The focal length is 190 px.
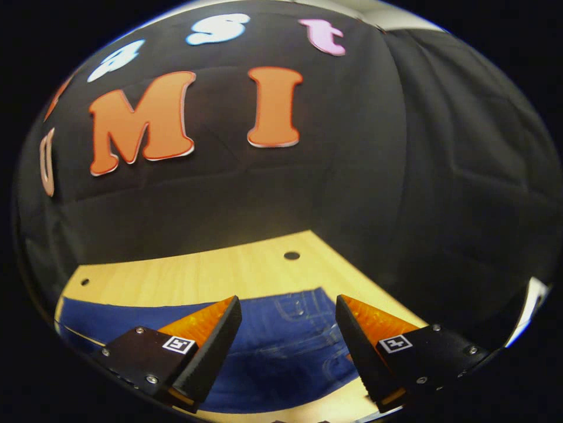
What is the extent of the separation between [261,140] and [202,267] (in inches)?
19.93

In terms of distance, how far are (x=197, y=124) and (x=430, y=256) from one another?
103.9 cm

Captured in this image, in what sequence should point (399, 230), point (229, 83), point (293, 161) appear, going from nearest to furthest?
point (229, 83) → point (293, 161) → point (399, 230)

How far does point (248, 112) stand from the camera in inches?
18.74

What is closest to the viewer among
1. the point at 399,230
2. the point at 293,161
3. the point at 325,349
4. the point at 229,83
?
the point at 325,349

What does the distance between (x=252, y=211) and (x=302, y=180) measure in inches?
8.66

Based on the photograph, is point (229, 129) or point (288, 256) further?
point (288, 256)

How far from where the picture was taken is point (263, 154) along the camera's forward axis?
0.562 meters

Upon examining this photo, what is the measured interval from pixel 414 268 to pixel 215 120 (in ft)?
3.375

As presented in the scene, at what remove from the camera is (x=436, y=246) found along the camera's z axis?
58.8 cm

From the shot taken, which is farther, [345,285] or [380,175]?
[380,175]

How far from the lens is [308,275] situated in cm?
53.2

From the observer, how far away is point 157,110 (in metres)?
0.361

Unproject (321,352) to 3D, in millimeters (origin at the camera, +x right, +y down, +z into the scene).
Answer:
(73, 299, 253)

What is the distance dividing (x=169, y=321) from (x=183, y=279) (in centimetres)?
19.0

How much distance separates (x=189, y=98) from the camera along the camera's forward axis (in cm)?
38.7

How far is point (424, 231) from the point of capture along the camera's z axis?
629 mm

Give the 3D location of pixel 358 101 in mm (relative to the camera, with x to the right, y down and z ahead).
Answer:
(296, -488, 572)

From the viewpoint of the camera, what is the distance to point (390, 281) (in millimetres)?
789

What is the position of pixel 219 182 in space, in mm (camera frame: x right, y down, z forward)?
(-193, -102, 553)

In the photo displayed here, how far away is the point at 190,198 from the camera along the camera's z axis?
541mm

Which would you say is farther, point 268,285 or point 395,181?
point 395,181

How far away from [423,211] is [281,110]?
0.698m
